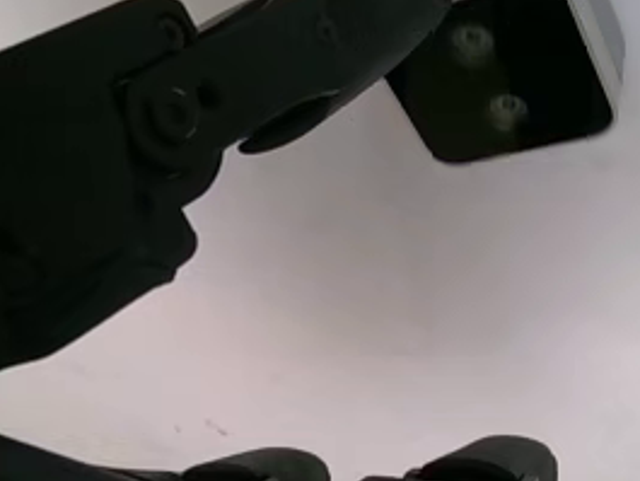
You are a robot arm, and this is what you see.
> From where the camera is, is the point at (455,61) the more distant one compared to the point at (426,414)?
No.
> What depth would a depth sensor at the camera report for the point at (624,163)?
Roughly 226mm.
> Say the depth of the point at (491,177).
Roughly 240mm.
